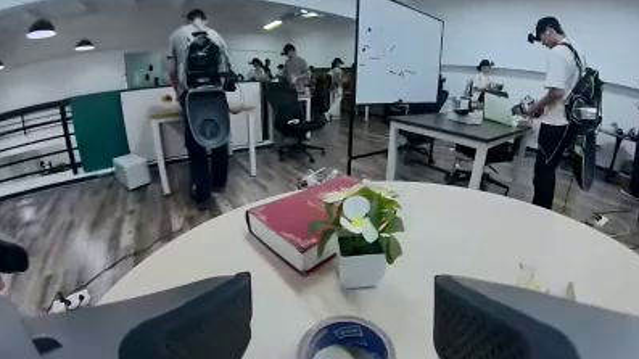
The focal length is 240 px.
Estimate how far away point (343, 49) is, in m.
5.482
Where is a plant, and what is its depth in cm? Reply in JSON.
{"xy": [362, 218], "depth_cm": 29.2}
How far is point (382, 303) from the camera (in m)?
0.307
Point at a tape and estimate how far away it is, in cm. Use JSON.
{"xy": [338, 332], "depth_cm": 23.6}
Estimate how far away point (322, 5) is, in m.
3.648
